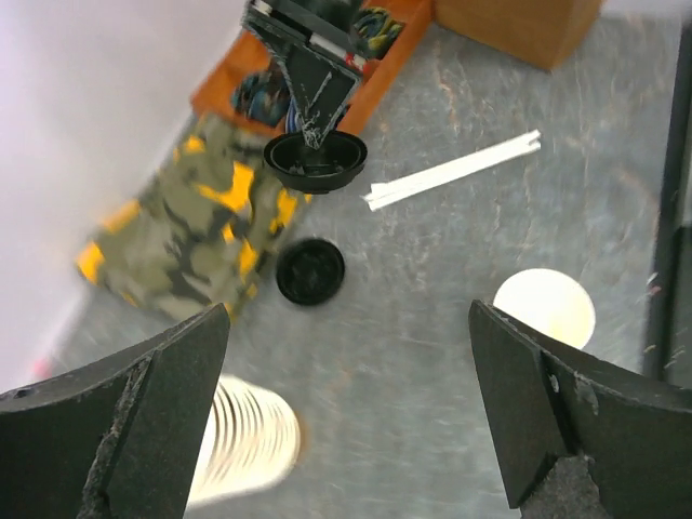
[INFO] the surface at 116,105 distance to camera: 23.6 inches.
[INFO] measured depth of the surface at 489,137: 23.1 inches.
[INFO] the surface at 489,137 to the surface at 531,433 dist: 21.8 inches.
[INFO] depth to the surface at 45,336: 23.0 inches.
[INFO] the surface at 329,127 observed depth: 15.1 inches.
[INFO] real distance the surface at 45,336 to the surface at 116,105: 13.4 inches.
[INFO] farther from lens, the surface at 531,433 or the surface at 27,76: The surface at 27,76.
